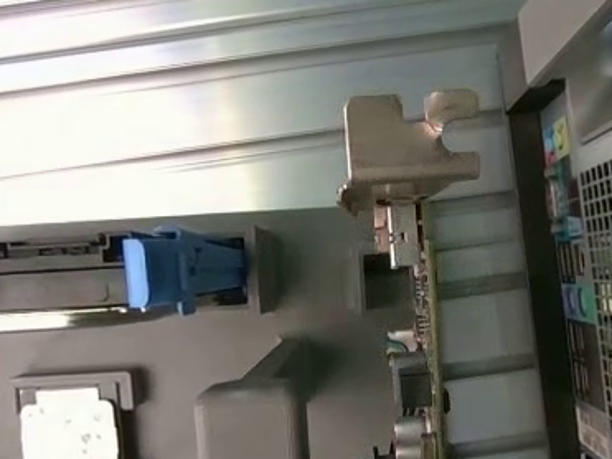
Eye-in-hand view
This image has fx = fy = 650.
How much more distant than the silver bracket at (403, 156) is the surface at (25, 139)? Give it in millimeters. Return JSON.
=> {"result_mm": 196}
How much is the distance from the silver bracket at (403, 156) to the surface at (42, 382)? Give it in millimeters. Return JSON.
=> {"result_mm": 236}
What's the range from the camera to the surface at (38, 175)? Give it in millimeters. Return JSON.
=> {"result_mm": 333}
If you measured straight from the surface at (38, 175) to the surface at (235, 316) with a ruler, what would you get? Give it in millimeters. Return JSON.
=> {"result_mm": 118}
The surface at (591, 256) or the surface at (358, 420), farther from camera? Return JSON.
=> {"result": "surface at (358, 420)"}
How far is the surface at (42, 382) from where the picture was taken? Give it in millimeters. Return JSON.
=> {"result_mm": 307}
